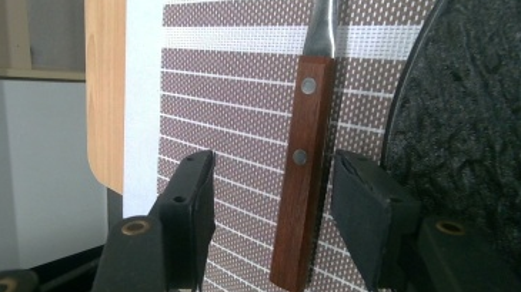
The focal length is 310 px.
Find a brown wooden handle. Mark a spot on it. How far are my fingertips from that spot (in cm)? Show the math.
Where the fingertips would meet: at (269, 178), depth ≈ 11.4 cm
Brown wooden handle: at (299, 211), depth ≈ 12.5 cm
Forward = object depth − fingertip depth = 12.5 − 11.4 = 1.1 cm
Right of the fingertips ≈ 1.3 cm
Down from the fingertips ≈ 1.4 cm
Straight-line distance = √(forward² + right² + down²) = √(1.1² + 1.3² + 1.4²) = 2.2 cm
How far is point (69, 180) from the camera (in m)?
1.12
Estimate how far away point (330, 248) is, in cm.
13.0
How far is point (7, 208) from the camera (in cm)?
101.1
